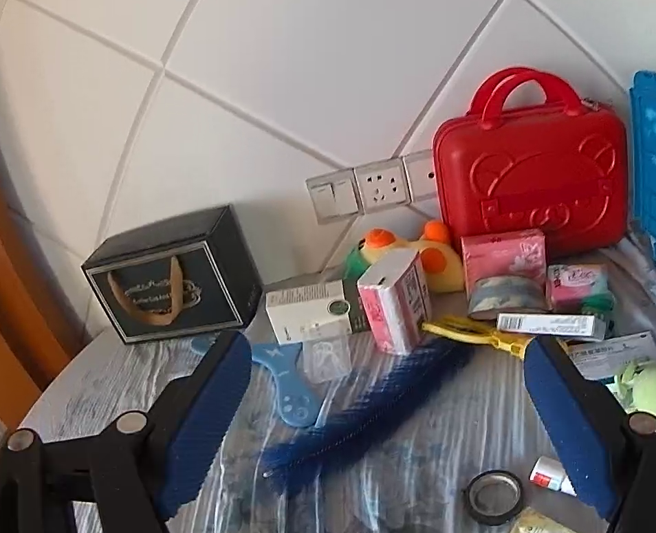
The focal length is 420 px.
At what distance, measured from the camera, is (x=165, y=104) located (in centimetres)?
63.8

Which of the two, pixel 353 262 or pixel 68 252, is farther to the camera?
pixel 68 252

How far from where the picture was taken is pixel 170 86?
62.4 centimetres

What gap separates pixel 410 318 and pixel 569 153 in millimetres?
320

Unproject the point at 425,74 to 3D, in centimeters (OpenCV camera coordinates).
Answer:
(15.1, -30.6, 61.4)

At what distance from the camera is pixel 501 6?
0.549 metres

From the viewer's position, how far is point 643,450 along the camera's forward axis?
2.32 inches

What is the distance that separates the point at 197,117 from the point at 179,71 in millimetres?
83

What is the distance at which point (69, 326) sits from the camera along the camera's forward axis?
32.37 inches

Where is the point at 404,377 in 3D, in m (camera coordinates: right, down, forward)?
(0.087, 0.132, 0.481)

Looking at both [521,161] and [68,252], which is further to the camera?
[68,252]

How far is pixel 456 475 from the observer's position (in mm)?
374

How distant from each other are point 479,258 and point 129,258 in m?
0.543

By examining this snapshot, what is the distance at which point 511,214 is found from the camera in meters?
0.558

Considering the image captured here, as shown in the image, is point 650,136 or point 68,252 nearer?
point 650,136

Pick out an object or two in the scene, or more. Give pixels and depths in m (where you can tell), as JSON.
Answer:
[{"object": "black gift box", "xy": [172, 276], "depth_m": 0.643}, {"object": "dark blue bottle brush", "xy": [365, 406], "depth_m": 0.463}, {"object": "red case", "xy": [530, 186], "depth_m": 0.535}, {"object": "black tape roll", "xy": [496, 496], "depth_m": 0.335}, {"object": "yellow plush duck", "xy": [427, 249]}, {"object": "wall sockets", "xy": [372, 186], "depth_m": 0.703}]

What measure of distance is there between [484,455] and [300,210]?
50.2 centimetres

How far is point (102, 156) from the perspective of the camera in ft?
2.236
